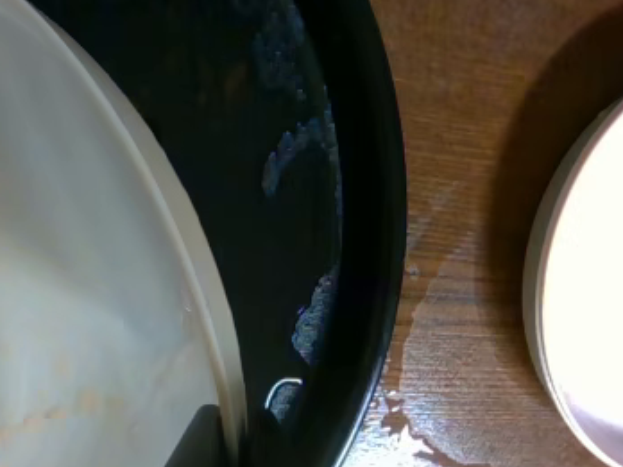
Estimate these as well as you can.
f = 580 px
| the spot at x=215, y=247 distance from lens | 20.8 cm |
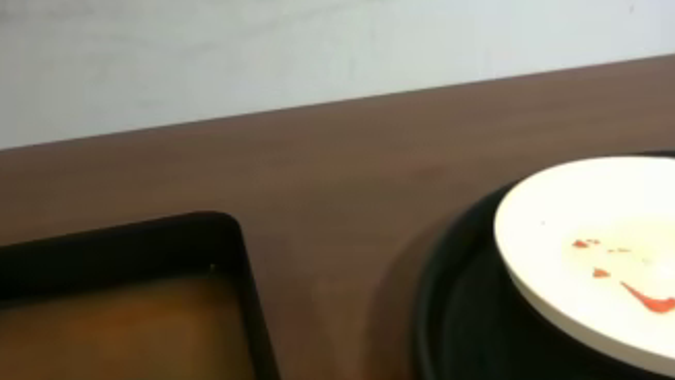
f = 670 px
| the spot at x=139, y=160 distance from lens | 55.4 cm |
